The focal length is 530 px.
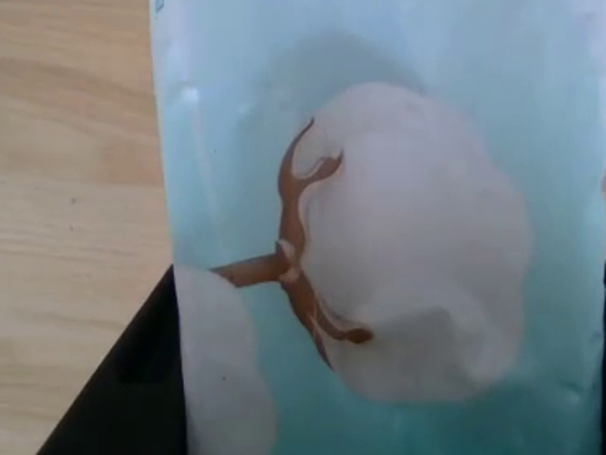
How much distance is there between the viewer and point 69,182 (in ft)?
0.81

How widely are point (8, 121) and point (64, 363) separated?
11.6 cm

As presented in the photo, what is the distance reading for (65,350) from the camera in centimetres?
22.4

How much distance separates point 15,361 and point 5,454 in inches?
1.41

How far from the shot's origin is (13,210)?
24.3 centimetres

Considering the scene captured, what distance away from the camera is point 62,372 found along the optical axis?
22.1 cm

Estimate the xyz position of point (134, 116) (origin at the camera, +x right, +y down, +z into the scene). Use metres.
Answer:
(-0.078, -0.051, 0.253)

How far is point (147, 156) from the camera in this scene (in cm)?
24.7

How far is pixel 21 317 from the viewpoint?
229mm

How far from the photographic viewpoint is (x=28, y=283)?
23.3 cm

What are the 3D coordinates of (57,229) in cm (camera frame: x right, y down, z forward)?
(-10.7, 0.1, 23.9)

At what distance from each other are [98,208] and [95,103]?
52 mm

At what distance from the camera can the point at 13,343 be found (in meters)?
0.23

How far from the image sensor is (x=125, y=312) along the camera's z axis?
0.745 ft

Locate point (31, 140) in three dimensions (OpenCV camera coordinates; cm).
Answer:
(-12.4, -3.9, 25.2)
